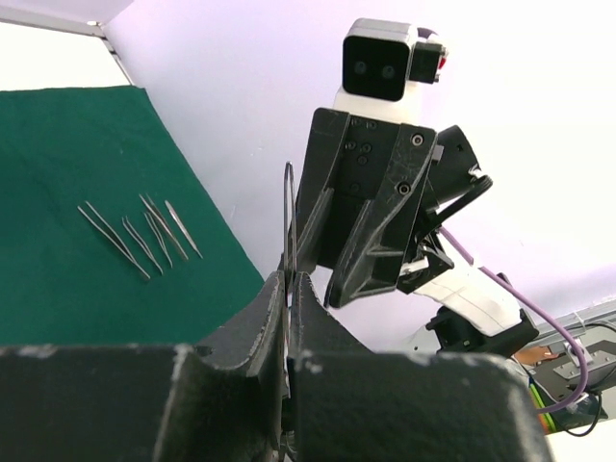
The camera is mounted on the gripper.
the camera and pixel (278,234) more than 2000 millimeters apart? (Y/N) N.
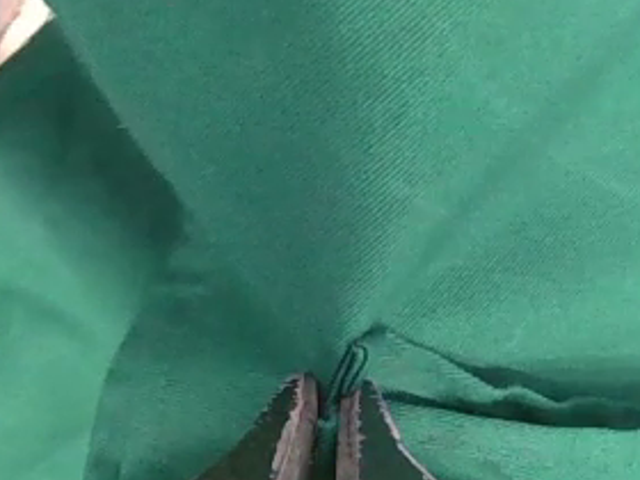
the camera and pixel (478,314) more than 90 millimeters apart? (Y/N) Y.
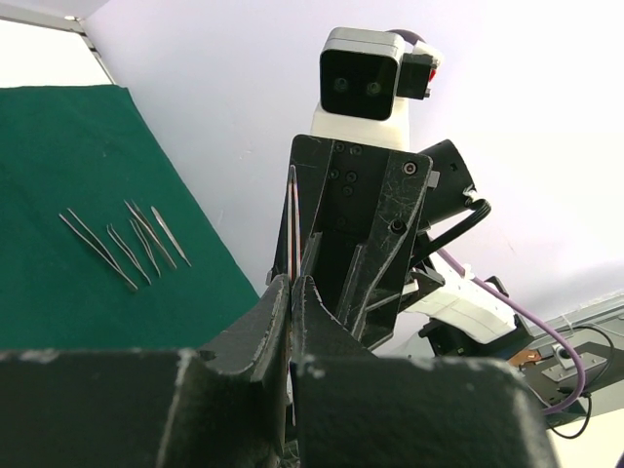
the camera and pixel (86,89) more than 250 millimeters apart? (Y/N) Y.
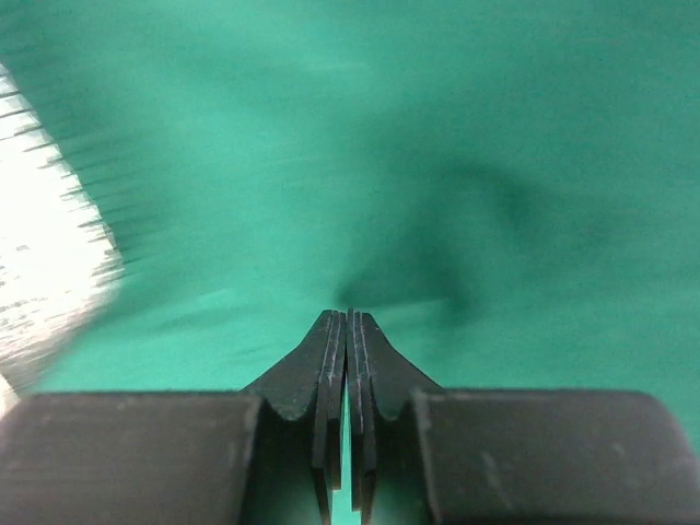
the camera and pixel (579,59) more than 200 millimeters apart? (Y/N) N.
